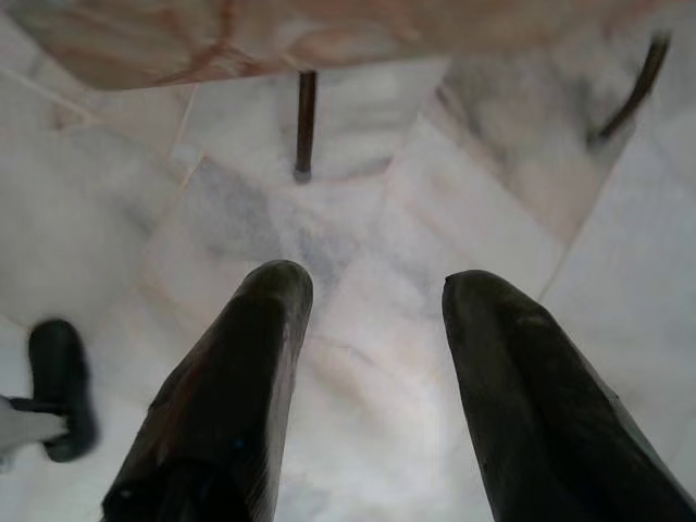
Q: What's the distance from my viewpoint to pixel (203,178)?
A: 64.7 centimeters
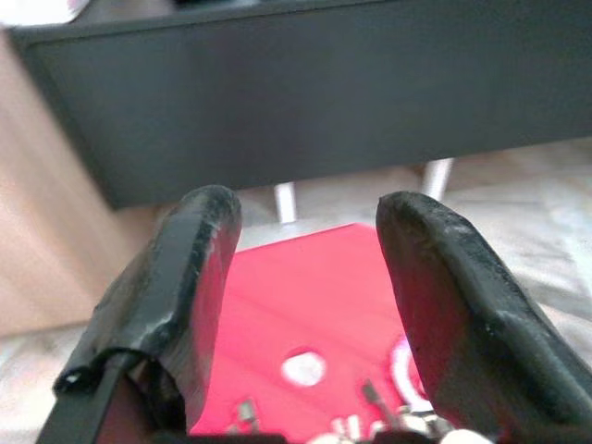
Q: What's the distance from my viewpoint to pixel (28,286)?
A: 58.3 centimeters
